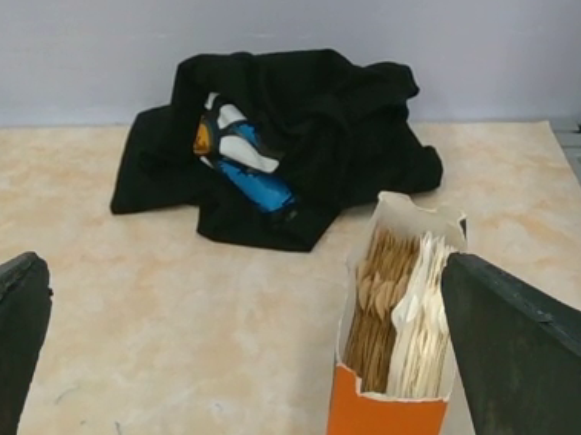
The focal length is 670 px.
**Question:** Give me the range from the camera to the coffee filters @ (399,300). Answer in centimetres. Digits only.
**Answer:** 37.0

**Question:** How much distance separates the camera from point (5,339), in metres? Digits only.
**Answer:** 0.122

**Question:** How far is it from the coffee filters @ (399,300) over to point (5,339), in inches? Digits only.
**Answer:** 10.8

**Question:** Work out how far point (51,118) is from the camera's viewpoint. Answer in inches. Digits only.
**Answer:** 29.3

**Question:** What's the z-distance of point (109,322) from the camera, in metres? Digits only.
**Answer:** 0.511

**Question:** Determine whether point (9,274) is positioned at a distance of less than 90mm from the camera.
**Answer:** No

